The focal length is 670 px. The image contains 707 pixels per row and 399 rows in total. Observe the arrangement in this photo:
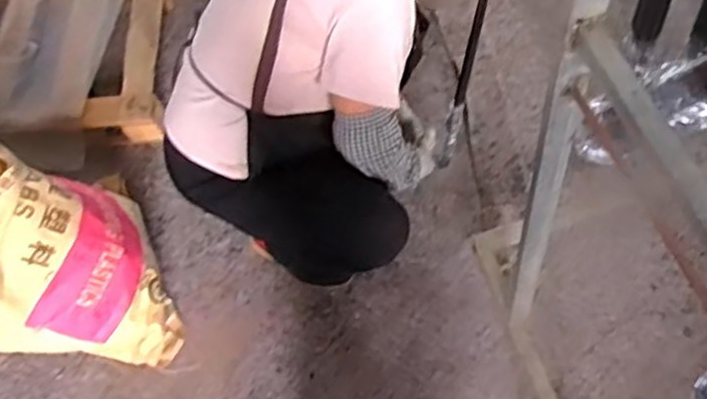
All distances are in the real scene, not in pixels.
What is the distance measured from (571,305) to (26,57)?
1445 millimetres

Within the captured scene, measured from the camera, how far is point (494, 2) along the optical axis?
75.12 inches

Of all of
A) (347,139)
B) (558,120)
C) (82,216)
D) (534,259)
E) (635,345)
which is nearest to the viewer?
(558,120)

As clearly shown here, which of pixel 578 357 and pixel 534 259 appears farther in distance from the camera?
pixel 578 357

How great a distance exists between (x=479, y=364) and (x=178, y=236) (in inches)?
29.61

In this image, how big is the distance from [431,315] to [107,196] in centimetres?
73.6

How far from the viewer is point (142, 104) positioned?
5.485 feet

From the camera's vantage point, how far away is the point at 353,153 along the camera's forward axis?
3.910ft

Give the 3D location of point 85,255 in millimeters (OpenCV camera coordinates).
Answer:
(-491, 103, 1308)

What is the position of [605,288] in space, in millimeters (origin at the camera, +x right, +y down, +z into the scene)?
(571, 202, 1479)

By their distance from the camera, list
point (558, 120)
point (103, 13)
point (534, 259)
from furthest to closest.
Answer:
point (103, 13) → point (534, 259) → point (558, 120)

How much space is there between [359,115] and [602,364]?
0.763 meters

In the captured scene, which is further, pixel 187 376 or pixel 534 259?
pixel 187 376

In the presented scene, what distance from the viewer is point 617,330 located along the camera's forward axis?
1.454 meters

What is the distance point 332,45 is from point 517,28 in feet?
2.918

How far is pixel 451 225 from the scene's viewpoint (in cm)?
157.3

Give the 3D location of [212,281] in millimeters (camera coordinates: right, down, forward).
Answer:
(-316, 187, 1586)

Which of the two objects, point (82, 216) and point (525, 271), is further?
point (82, 216)

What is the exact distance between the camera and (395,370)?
1.435 meters

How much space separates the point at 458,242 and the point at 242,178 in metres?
0.556

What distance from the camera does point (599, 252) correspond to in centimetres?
148.9

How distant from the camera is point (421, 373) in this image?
143.1 centimetres

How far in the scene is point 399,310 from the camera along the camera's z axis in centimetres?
148.7
